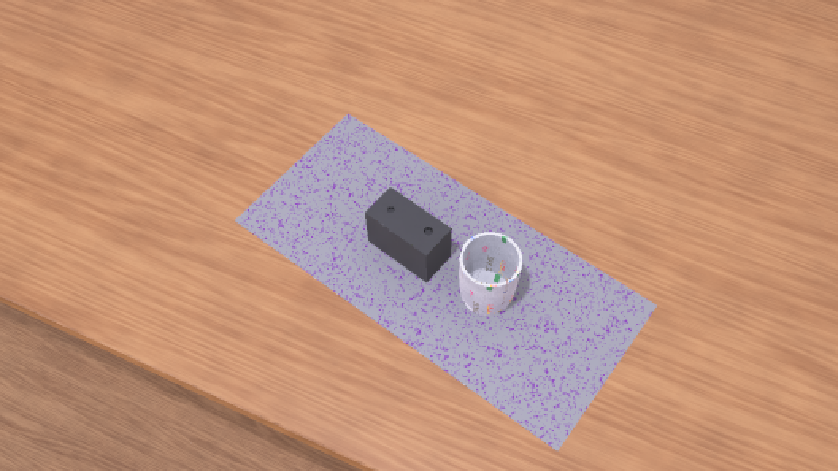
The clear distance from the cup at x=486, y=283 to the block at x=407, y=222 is 3 centimeters.
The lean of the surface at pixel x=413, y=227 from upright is 90°.
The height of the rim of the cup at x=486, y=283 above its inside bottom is 8 centimeters.
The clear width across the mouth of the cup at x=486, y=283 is 6 centimeters.
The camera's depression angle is 59°.
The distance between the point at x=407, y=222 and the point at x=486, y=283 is 12 centimeters.
